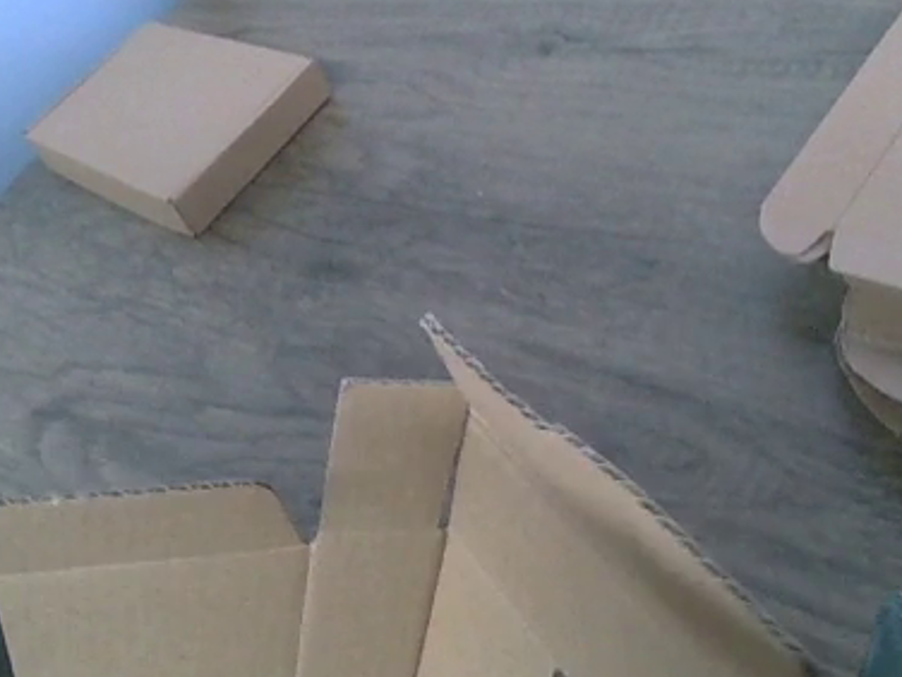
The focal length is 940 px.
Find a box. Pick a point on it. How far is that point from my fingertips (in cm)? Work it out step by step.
Where the fingertips would meet: at (435, 655), depth ≈ 9.5 cm
Box: at (176, 123), depth ≈ 61.0 cm
Ahead = object depth − fingertip depth = 61.0 − 9.5 = 51.5 cm
Right of the fingertips ≈ -16.1 cm
Down from the fingertips ≈ -16.0 cm
Total distance = √(ahead² + right² + down²) = √(51.5² + (-16.1)² + (-16.0)²) = 56.3 cm
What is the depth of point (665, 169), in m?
0.469
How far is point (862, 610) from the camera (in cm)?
31.2
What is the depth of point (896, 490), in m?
0.333
